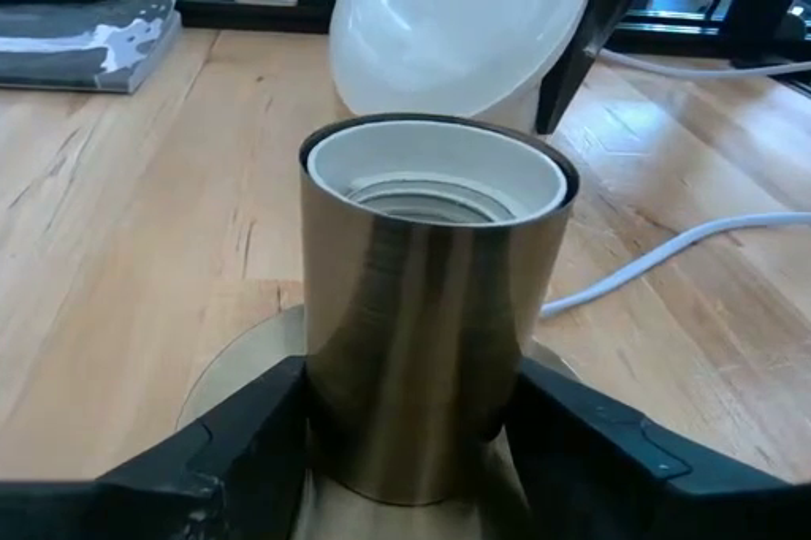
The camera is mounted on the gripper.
the socket at (428, 301) measured width = 39 mm
max dimension of the socket at (428, 301) = 81 mm
